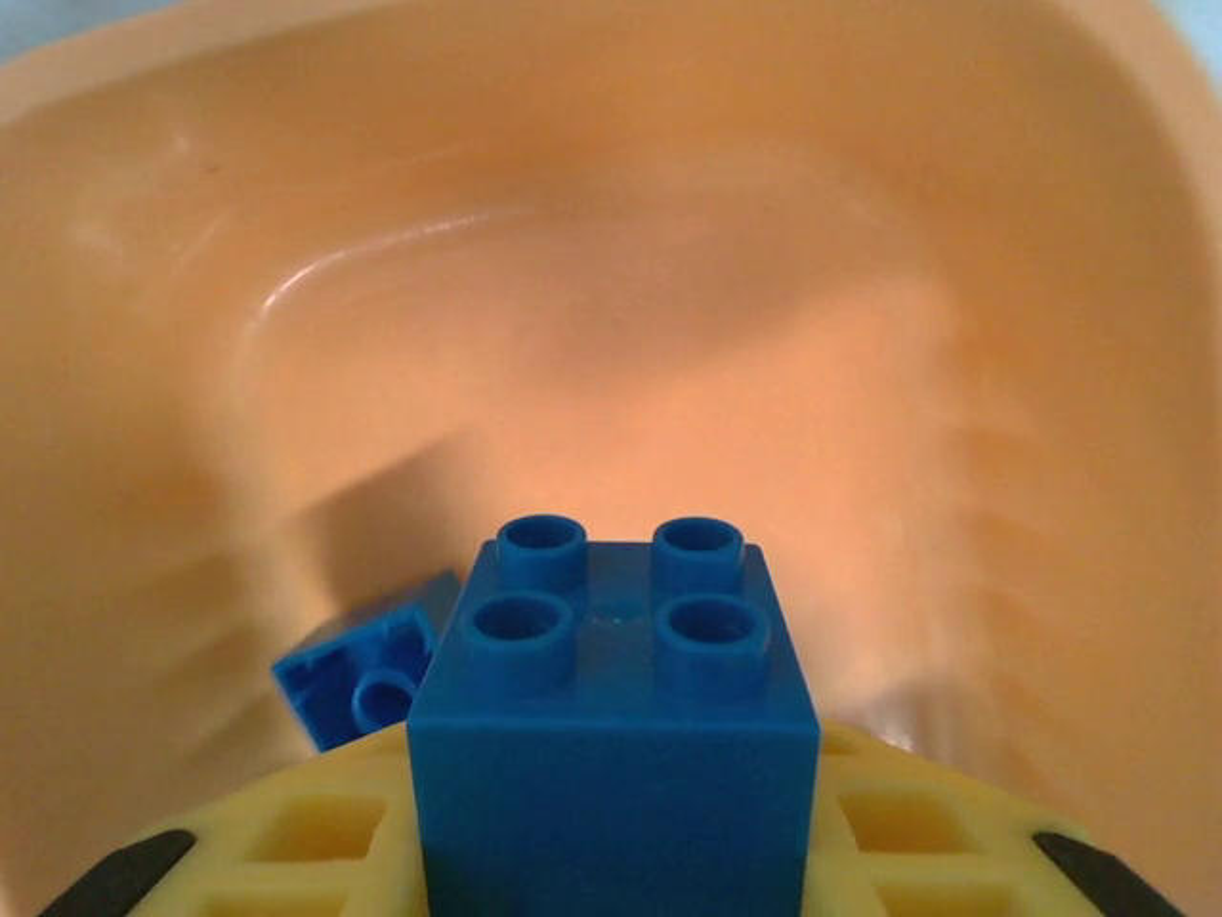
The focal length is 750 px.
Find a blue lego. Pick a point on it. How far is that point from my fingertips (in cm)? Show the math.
Where the fingertips would meet: pixel (616, 750), depth ≈ 9.3 cm
Blue lego: pixel (613, 726), depth ≈ 5.4 cm
Forward = object depth - fingertip depth = 5.4 - 9.3 = -3.9 cm
Right of the fingertips ≈ 0.0 cm
Down from the fingertips ≈ -1.7 cm
Straight-line distance = √(forward² + right² + down²) = √((-3.9)² + 0.0² + (-1.7)²) = 4.3 cm
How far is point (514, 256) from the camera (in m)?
0.136
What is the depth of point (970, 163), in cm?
10.4
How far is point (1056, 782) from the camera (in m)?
0.132
